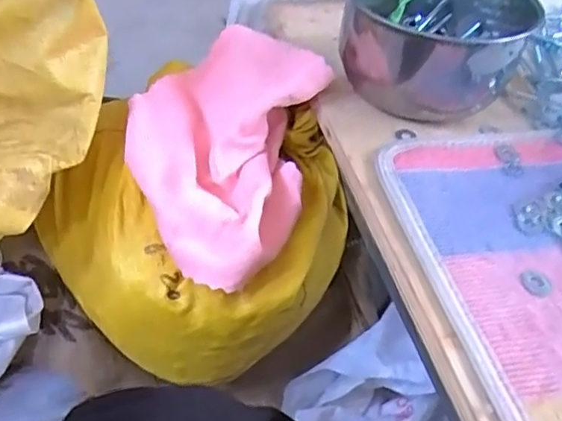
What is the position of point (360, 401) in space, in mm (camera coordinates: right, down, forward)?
(84, 202, 648)

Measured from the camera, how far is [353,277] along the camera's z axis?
2.005ft

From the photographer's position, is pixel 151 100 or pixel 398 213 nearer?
pixel 398 213

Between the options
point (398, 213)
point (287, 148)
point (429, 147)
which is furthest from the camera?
point (287, 148)

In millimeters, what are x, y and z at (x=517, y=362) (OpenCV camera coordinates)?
(138, 89, 362)

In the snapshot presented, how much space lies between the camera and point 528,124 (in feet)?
1.85

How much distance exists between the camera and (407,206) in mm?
457

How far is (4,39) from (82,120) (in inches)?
3.53

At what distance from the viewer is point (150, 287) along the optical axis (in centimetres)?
48.6

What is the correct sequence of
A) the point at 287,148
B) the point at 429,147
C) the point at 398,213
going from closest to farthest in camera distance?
the point at 398,213
the point at 429,147
the point at 287,148

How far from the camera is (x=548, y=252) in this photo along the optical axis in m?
0.43

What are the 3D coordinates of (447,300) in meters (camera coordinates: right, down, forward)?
(0.105, 0.057, 0.388)

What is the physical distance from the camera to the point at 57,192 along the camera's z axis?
0.52 m

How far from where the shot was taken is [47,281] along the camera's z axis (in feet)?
1.83

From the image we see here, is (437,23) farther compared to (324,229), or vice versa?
(437,23)

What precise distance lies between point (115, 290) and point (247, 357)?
0.13 m

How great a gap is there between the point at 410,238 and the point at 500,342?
96mm

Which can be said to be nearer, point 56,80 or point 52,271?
point 56,80

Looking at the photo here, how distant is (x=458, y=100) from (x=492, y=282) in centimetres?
19.8

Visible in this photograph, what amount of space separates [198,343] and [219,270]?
0.07 metres

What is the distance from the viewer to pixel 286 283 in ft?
1.65

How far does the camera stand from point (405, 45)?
20.43 inches

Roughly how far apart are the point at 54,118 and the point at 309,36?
0.974 ft
